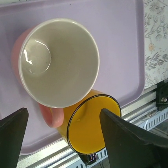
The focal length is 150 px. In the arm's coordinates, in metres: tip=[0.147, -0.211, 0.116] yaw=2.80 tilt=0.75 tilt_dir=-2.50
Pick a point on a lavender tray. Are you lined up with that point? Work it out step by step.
Lavender tray: pixel (125, 35)
Where the gripper would land if it went straight down: (57, 106)
Offset right in the image ≈ 0.185 m
Offset up in the image ≈ 0.086 m
Image right, in the arm's axes = (cos(yaw), sin(yaw)) = (cos(2.80), sin(2.80)) = (-0.942, 0.335)
Image up, in the arm's axes = (-sin(yaw), cos(yaw)) = (-0.335, -0.942)
Move = offset right × image right + offset up × image up = 0.185 × (-0.942, 0.335) + 0.086 × (-0.335, -0.942) = (-0.203, -0.019) m
Target = tip + move = (0.147, -0.211) + (-0.203, -0.019) = (-0.056, -0.230) m
Length of the move = √((-0.203)² + (-0.019)²) = 0.204 m
Lined up (within 0.02 m)? 0.204 ≥ 0.02, so no
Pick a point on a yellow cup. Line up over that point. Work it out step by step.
Yellow cup: pixel (92, 122)
Where the gripper would land if it went straight down: (57, 106)
Offset right in the image ≈ 0.088 m
Offset up in the image ≈ -0.061 m
Image right, in the arm's axes = (cos(yaw), sin(yaw)) = (cos(2.80), sin(2.80)) = (-0.942, 0.335)
Image up, in the arm's axes = (-sin(yaw), cos(yaw)) = (-0.335, -0.942)
Move = offset right × image right + offset up × image up = 0.088 × (-0.942, 0.335) + (-0.061) × (-0.335, -0.942) = (-0.062, 0.087) m
Target = tip + move = (0.147, -0.211) + (-0.062, 0.087) = (0.085, -0.124) m
Length of the move = √((-0.062)² + 0.087²) = 0.107 m
Lined up to begin with (within 0.02 m)? 0.107 ≥ 0.02, so no
